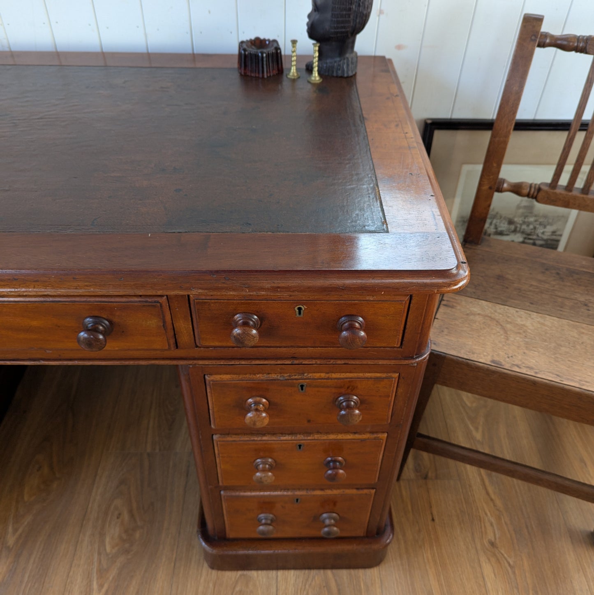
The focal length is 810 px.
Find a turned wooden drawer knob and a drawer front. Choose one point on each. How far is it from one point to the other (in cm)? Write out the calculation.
Turned wooden drawer knob: pixel (94, 333), depth ≈ 116.0 cm
Drawer front: pixel (296, 326), depth ≈ 118.7 cm
Gap in the image plane ≈ 29.0 cm
Depth gap = 118.7 − 116.0 = 2.7 cm
Distance = √(gap in the image plane² + depth gap²) = √(29.0² + 2.7²) = 29.1 cm
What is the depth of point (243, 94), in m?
1.50
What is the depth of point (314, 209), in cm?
121.4
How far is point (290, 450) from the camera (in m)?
1.38
